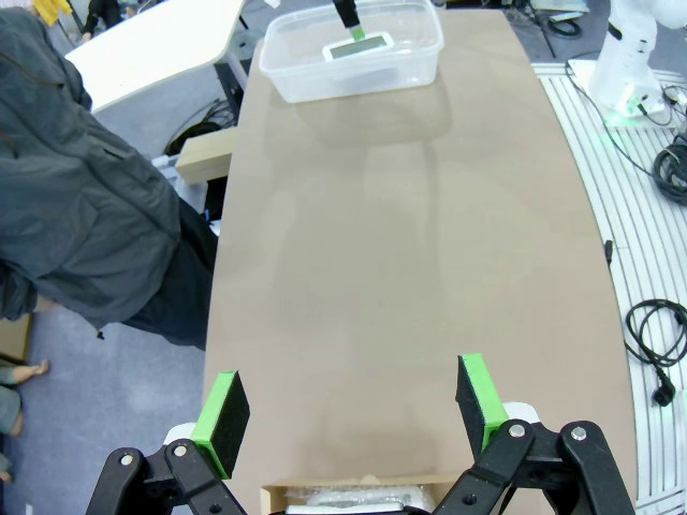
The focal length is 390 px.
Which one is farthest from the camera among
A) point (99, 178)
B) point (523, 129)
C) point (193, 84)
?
point (193, 84)

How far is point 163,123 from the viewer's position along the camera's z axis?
7.275 feet

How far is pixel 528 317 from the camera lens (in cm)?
47.9

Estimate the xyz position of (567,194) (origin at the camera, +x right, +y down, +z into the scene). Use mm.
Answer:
(345, -108, 537)

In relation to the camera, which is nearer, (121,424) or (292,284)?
(292,284)

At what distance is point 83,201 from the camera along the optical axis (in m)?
0.501

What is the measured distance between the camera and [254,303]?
56.1 cm

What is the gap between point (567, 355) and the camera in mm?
448

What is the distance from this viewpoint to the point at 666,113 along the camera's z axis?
68.5 centimetres

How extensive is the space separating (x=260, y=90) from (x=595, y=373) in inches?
31.02

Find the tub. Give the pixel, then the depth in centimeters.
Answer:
(312,78), 63.8 centimeters

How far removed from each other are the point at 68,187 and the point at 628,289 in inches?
37.45

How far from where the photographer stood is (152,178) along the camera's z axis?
2.220 ft

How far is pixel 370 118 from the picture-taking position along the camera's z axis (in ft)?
2.166

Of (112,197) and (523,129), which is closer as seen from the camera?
(112,197)

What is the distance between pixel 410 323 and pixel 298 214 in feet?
0.807

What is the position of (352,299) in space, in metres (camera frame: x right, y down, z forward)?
(0.008, 0.050, 0.536)

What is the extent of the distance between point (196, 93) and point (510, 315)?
2.453m
